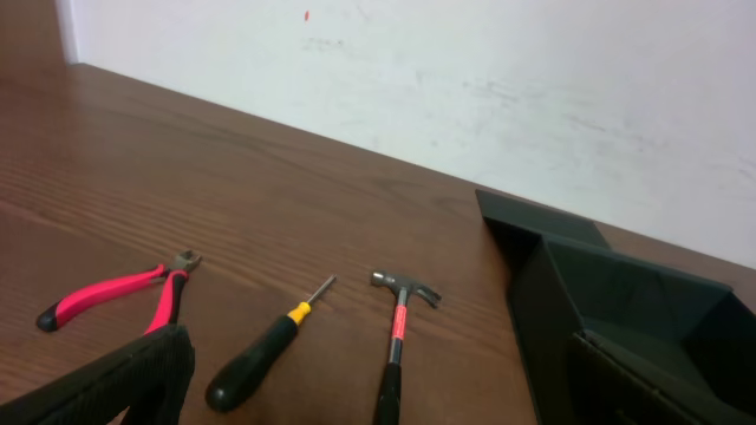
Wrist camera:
Picture-wise, does getting the black-handled screwdriver at (240, 377) to the small hammer at (403, 285) require moving it down or up? up
right or left: which way should the black-handled screwdriver at (240, 377) be moved, in this photo, to come into line with the gripper? right
When the black-handled screwdriver at (240, 377) is moved over to the small hammer at (403, 285), does it end up farther from the camera or closer to it? farther
The small hammer at (403, 285) stays put; if you carried the black-handled screwdriver at (240, 377) there, would you move it right or left across the image? right
